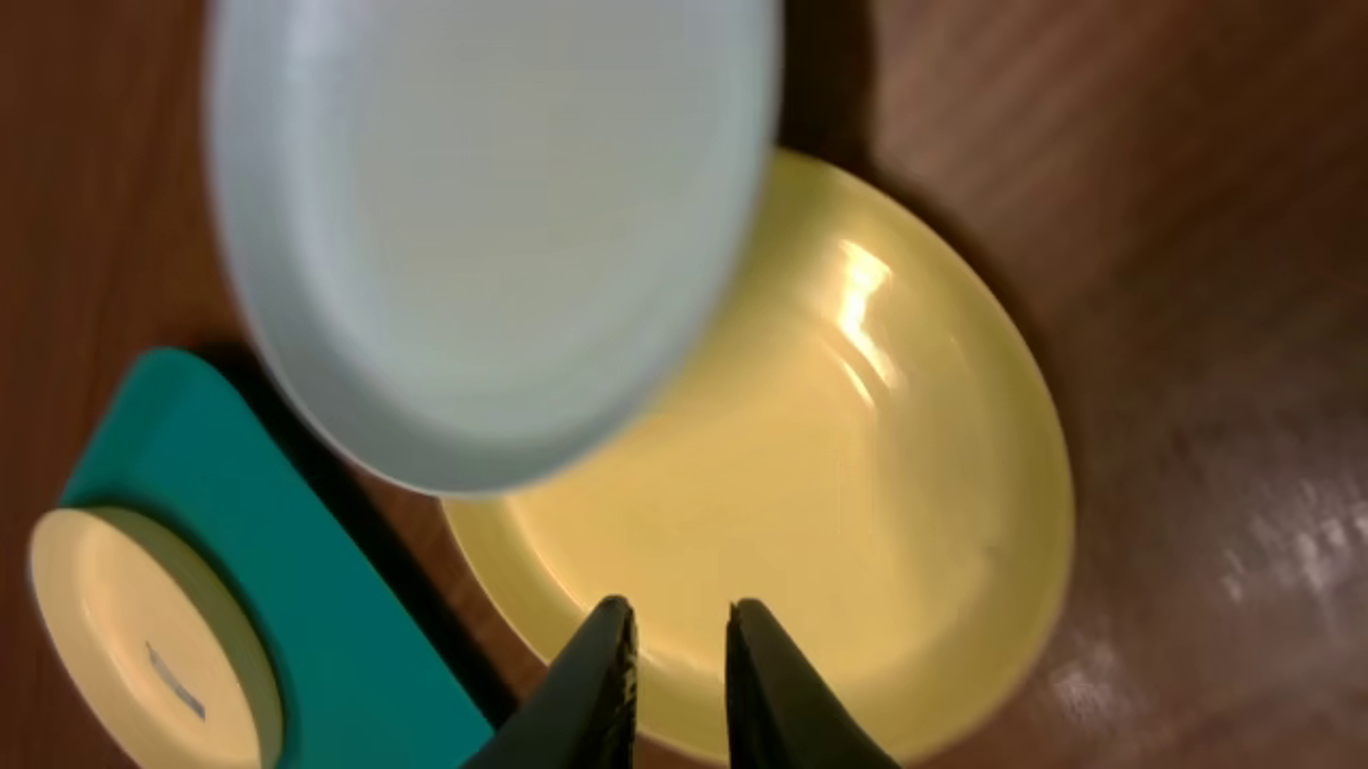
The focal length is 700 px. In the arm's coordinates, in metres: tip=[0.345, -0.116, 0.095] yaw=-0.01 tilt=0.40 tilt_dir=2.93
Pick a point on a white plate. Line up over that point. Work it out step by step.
White plate: at (494, 214)
Going straight down, the gripper lands at: (826, 396)
Error right in the picture ≈ -0.100 m
Error up in the picture ≈ 0.042 m
Picture right, in the arm's axes = (cos(yaw), sin(yaw)) = (cos(-0.01), sin(-0.01)) = (1.000, -0.010)
Picture up, in the arm's axes = (-sin(yaw), cos(yaw)) = (0.010, 1.000)
Move = error right × picture right + error up × picture up = -0.100 × (1.000, -0.010) + 0.042 × (0.010, 1.000) = (-0.100, 0.043) m
Goal = tip + move = (0.345, -0.116) + (-0.100, 0.043) = (0.245, -0.073) m
Distance to move = √((-0.100)² + 0.043²) = 0.109 m
Lined up already (within 0.02 m)? 0.109 ≥ 0.02, so no
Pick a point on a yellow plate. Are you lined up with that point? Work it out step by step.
Yellow plate: at (856, 492)
Going straight down, the gripper lands at: (826, 396)
Error right in the picture ≈ 0.010 m
Error up in the picture ≈ -0.026 m
Picture right, in the arm's axes = (cos(yaw), sin(yaw)) = (cos(-0.01), sin(-0.01)) = (1.000, -0.010)
Picture up, in the arm's axes = (-sin(yaw), cos(yaw)) = (0.010, 1.000)
Move = error right × picture right + error up × picture up = 0.010 × (1.000, -0.010) + (-0.026) × (0.010, 1.000) = (0.010, -0.026) m
Goal = tip + move = (0.345, -0.116) + (0.010, -0.026) = (0.355, -0.142) m
Distance to move = √(0.010² + (-0.026)²) = 0.028 m
Lined up (within 0.02 m)? 0.028 ≥ 0.02, so no
